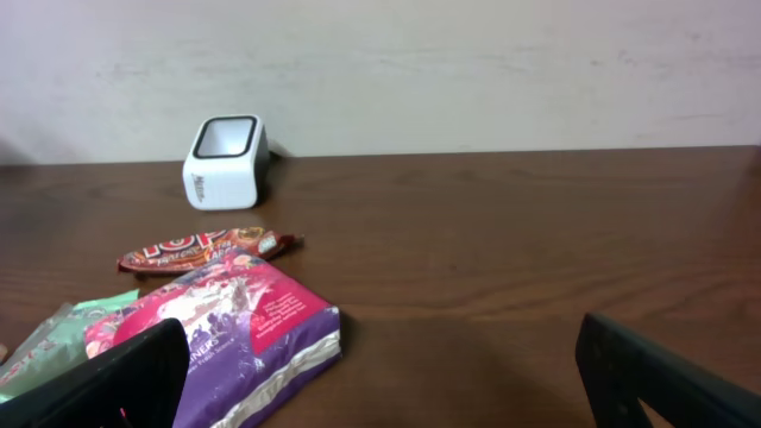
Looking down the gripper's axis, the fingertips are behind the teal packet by 12cm.
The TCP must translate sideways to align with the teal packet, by 22cm to the left.
